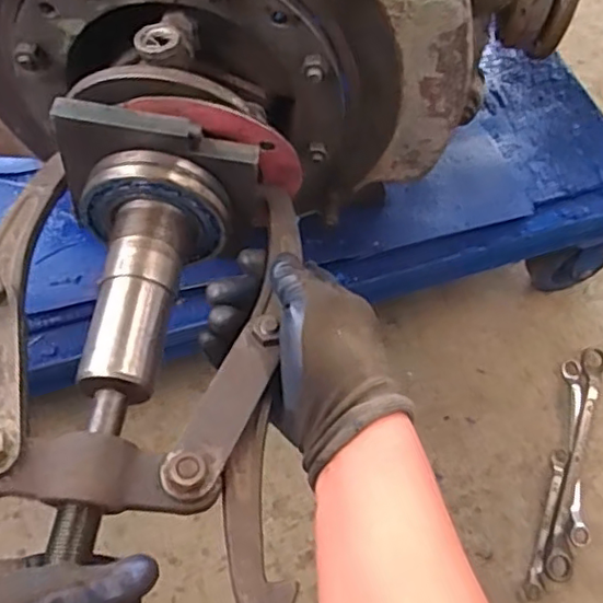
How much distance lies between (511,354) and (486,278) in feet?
0.415

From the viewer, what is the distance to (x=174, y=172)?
425 mm

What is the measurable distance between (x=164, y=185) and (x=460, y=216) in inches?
17.23

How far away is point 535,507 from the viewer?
2.667 feet

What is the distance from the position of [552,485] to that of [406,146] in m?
0.508

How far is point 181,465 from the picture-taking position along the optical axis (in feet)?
1.151

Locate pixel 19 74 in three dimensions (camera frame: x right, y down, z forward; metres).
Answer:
(-0.209, -0.169, 0.499)

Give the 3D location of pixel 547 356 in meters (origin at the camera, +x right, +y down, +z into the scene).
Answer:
(0.357, 0.080, 0.927)

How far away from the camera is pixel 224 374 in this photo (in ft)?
1.315

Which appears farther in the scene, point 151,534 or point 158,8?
point 151,534

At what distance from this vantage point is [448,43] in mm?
470

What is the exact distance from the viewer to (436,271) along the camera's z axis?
75.7 centimetres

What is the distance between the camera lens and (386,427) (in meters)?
0.362

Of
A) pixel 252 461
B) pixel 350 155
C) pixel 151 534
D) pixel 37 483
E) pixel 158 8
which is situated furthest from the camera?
pixel 151 534

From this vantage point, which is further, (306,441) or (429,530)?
(306,441)

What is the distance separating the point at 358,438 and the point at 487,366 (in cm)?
60.1

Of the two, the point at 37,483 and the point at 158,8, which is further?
the point at 158,8

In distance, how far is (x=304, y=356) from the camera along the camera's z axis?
0.383 metres

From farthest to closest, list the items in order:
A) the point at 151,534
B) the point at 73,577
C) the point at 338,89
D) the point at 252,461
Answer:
the point at 151,534, the point at 338,89, the point at 252,461, the point at 73,577

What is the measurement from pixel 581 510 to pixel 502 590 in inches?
5.76

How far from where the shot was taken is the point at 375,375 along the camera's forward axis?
14.96 inches

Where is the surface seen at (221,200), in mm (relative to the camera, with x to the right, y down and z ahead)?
(-55, -70, 456)

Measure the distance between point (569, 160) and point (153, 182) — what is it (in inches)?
23.54
